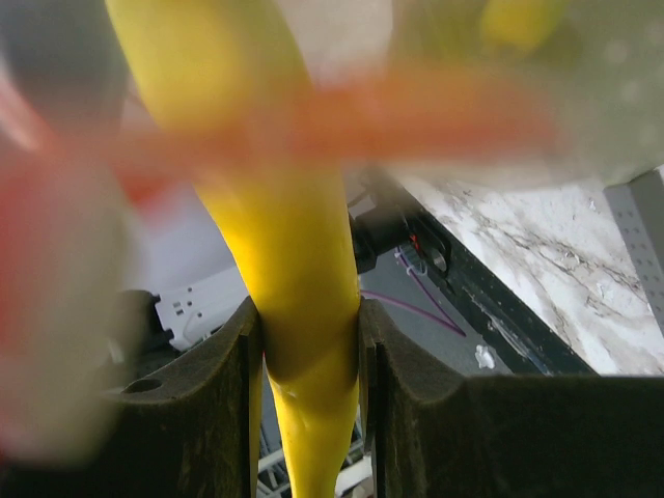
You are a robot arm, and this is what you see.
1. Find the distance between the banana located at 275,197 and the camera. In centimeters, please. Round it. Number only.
11
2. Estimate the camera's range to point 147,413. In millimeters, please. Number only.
45
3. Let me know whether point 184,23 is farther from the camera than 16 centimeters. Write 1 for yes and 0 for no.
0
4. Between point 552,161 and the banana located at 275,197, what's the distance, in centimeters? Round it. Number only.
24
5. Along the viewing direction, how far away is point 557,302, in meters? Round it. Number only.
0.34
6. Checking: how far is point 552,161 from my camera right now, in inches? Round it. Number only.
11
